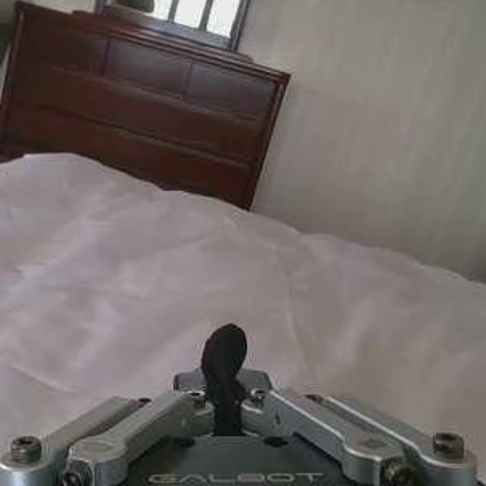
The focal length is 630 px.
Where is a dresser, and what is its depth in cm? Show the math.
Location: (177, 113)
Endpoints: (6, 76), (272, 131)
Size in the image = √((272 − 6)² + (131 − 76)²) = 272 px
Actual size ≈ 114.6 cm
Depth = focal length × actual size / size in the image = 630 × 114.6 / 272 = 265.4 cm
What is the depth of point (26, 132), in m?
2.717
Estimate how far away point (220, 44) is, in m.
2.998
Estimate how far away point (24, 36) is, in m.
2.620
